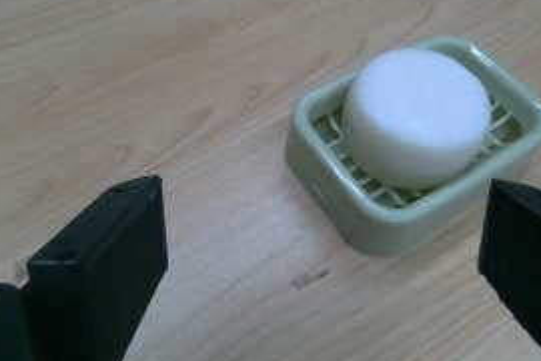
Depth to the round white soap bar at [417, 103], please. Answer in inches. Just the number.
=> 7.5
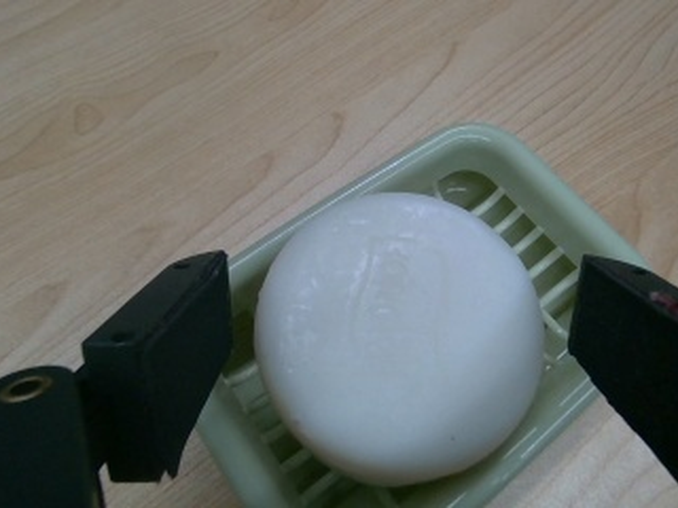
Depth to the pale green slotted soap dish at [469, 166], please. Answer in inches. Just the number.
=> 5.8
